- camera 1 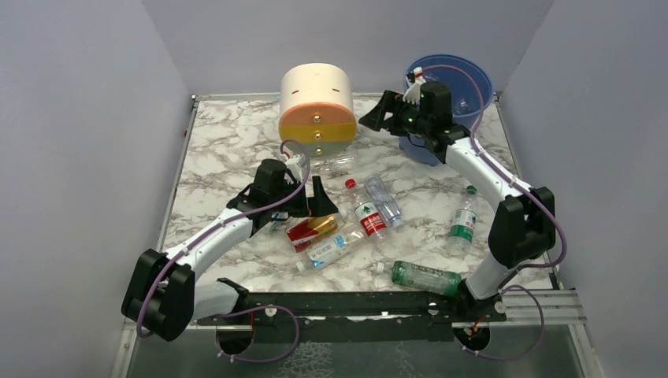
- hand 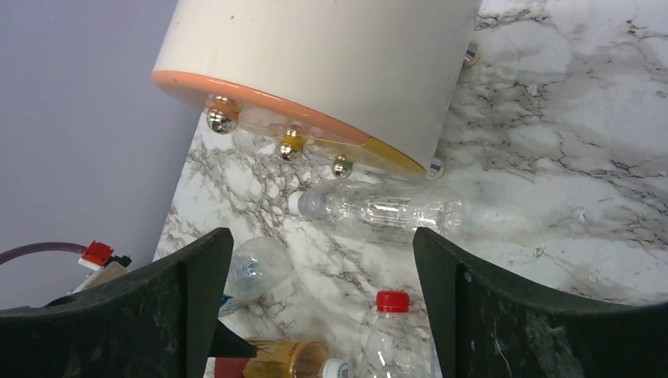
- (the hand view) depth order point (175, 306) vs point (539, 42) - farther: Point (539, 42).
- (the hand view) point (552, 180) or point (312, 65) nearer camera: Point (312, 65).
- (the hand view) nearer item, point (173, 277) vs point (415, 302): Point (173, 277).
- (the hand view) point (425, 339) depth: 34.1 cm.
